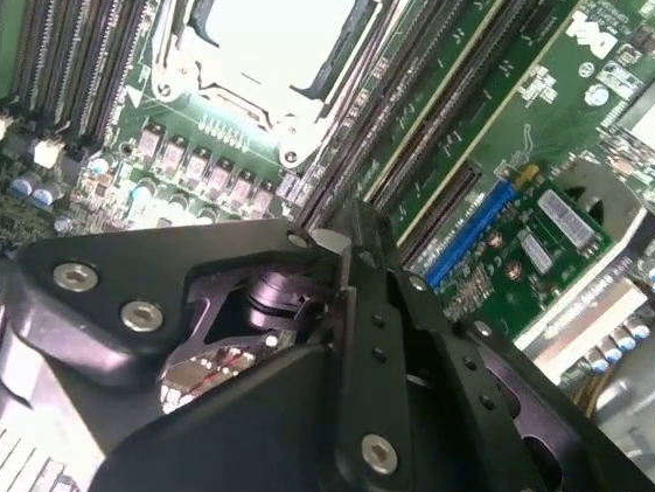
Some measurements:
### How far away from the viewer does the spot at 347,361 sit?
Maybe 8.1 cm.

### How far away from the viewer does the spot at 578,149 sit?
Maybe 19.2 cm.

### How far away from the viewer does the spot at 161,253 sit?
Maybe 8.9 cm.

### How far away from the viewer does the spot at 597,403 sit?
Maybe 25.1 cm.

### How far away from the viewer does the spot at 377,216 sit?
Maybe 16.2 cm.

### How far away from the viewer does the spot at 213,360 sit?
Maybe 24.0 cm.

